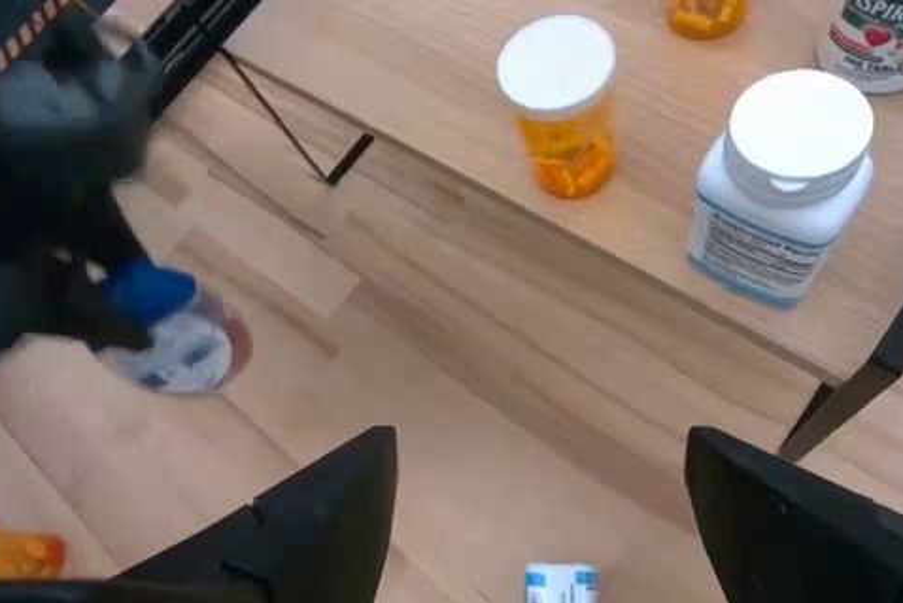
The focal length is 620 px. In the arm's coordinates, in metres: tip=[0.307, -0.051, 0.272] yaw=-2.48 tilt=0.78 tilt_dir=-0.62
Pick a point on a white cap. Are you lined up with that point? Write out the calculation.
White cap: pixel (556, 68)
Where the gripper would land if lowered vertically: (638, 549)
Gap right in the picture ≈ -0.005 m
Gap up in the picture ≈ 0.157 m
Picture right, in the arm's axes = (cos(yaw), sin(yaw)) = (cos(-2.48), sin(-2.48)) = (-0.789, -0.614)
Picture up, in the arm's axes = (-sin(yaw), cos(yaw)) = (0.614, -0.789)
Move = gap right × picture right + gap up × picture up = -0.005 × (-0.789, -0.614) + 0.157 × (0.614, -0.789) = (0.100, -0.121) m
Goal = tip + move = (0.307, -0.051) + (0.100, -0.121) = (0.407, -0.172) m
Length of the move = √(0.100² + (-0.121)²) = 0.157 m
Lined up (within 0.02 m)? 0.157 ≥ 0.02, so no
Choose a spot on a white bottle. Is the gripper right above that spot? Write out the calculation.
White bottle: pixel (786, 169)
Where the gripper would land if lowered vertically: (638, 549)
Gap right in the picture ≈ 0.062 m
Gap up in the picture ≈ 0.089 m
Picture right, in the arm's axes = (cos(yaw), sin(yaw)) = (cos(-2.48), sin(-2.48)) = (-0.789, -0.614)
Picture up, in the arm's axes = (-sin(yaw), cos(yaw)) = (0.614, -0.789)
Move = gap right × picture right + gap up × picture up = 0.062 × (-0.789, -0.614) + 0.089 × (0.614, -0.789) = (0.006, -0.108) m
Goal = tip + move = (0.307, -0.051) + (0.006, -0.108) = (0.313, -0.159) m
Length of the move = √(0.006² + (-0.108)²) = 0.108 m
Lined up (within 0.02 m)? 0.108 ≥ 0.02, so no
